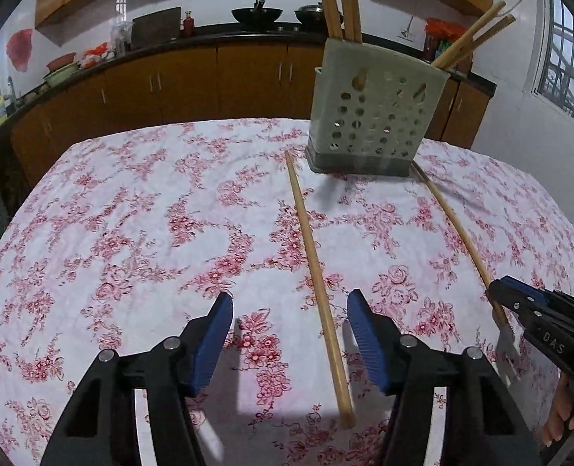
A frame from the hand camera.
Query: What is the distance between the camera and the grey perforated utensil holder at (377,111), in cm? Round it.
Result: Depth: 20 cm.
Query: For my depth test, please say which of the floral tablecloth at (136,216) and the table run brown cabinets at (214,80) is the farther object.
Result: I think the table run brown cabinets.
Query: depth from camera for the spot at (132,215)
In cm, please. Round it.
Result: Somewhere near 19 cm.
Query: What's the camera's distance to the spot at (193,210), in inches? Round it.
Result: About 8 in.
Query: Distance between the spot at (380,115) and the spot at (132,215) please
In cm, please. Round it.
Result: 26 cm or so.
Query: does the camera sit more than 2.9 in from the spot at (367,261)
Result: Yes.
